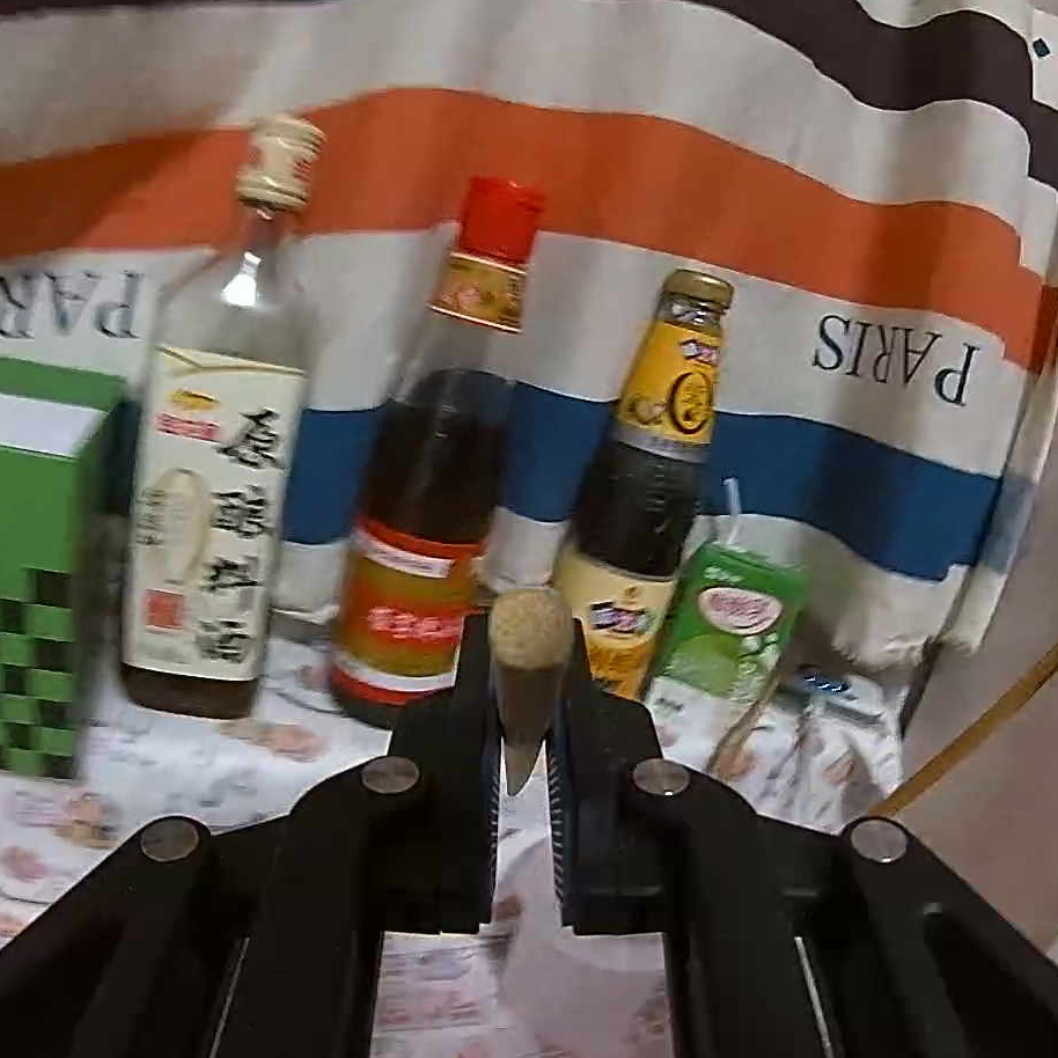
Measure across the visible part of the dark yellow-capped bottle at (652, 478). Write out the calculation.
Real span ≈ 5.4 cm
Edges: (590, 460), (698, 493)
Span in pixels = √((698 - 590)² + (493 - 460)²) = 113 px
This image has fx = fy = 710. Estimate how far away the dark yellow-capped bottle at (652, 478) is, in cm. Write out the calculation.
Distance = focal length × real span / span in pixels = 710 × 5.4 / 113 = 33.9 cm
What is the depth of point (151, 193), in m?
0.296
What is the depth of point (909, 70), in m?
0.345
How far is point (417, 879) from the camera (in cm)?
6.7
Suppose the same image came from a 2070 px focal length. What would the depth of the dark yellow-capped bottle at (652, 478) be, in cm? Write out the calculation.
Distance = focal length × real span / span in pixels = 2070 × 5.4 / 113 = 98.9 cm
